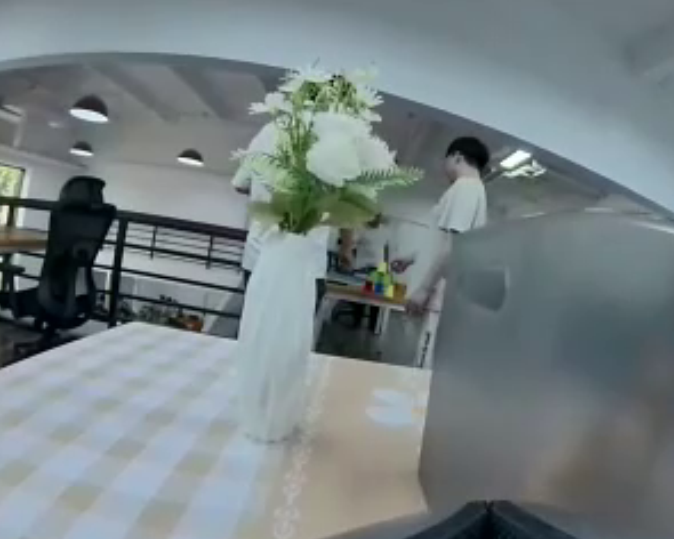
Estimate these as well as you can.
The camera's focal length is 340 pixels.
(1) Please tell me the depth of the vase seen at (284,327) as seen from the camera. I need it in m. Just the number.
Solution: 0.37
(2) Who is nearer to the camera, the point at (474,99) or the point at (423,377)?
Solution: point at (423,377)
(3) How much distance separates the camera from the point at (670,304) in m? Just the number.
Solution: 0.08
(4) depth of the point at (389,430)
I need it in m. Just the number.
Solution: 0.43
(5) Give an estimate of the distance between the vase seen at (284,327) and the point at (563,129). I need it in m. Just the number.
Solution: 3.49
